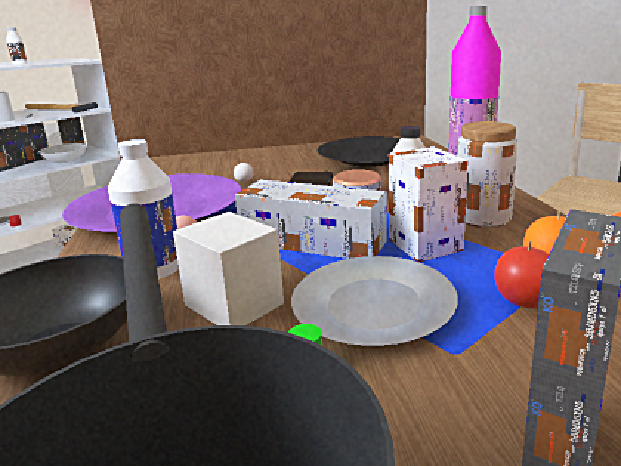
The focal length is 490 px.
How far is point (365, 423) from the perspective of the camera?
262 millimetres

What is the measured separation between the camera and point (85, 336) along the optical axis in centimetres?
44.7

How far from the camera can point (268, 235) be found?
0.509m

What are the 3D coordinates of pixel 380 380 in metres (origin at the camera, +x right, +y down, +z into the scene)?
(0.062, 0.125, 0.427)

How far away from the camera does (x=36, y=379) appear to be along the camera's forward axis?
0.475 meters

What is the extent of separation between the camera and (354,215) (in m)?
0.606

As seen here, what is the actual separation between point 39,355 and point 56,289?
14.6 cm

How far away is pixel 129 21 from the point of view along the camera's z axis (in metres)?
1.059

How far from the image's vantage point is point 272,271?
52.7cm

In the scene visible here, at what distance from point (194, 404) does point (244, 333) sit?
0.062 meters

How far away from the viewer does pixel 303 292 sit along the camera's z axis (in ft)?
1.789

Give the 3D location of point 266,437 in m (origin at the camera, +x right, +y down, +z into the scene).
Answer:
(-0.026, 0.132, 0.341)

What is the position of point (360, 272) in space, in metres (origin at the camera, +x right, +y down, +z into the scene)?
(0.061, 0.046, 0.583)

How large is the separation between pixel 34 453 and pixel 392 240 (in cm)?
46.9

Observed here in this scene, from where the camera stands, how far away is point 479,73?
0.799 m
